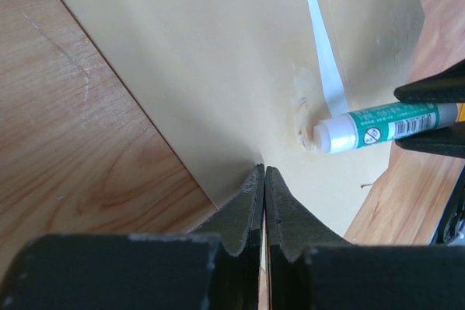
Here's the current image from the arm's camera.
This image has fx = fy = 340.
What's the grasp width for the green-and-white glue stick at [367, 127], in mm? about 18 millimetres
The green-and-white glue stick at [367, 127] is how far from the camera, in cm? about 16.6 centimetres
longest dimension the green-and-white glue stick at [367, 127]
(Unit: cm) about 7.7 centimetres
